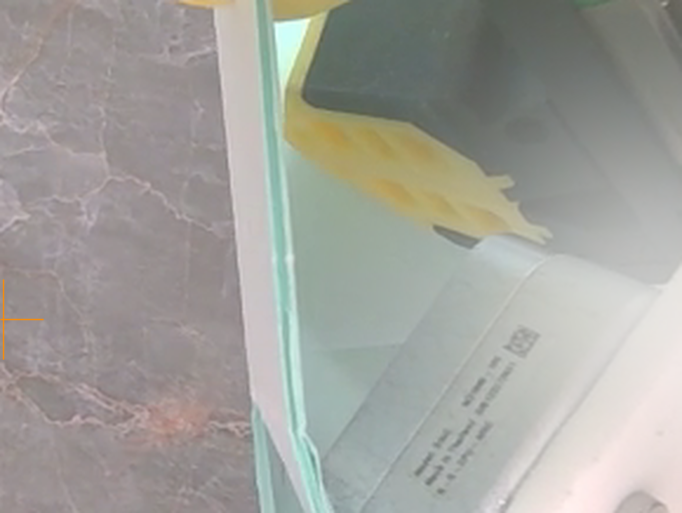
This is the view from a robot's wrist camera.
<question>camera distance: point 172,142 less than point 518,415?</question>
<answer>no</answer>
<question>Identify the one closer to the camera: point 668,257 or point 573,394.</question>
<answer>point 573,394</answer>
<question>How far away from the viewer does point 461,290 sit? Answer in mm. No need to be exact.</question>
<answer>122 mm</answer>
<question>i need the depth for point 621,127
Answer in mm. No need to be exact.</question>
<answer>118 mm</answer>
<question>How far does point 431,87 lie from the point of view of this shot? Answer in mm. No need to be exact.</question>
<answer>131 mm</answer>
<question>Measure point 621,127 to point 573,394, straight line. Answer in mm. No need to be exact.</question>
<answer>38 mm</answer>
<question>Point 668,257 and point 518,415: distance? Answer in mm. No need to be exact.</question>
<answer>51 mm</answer>
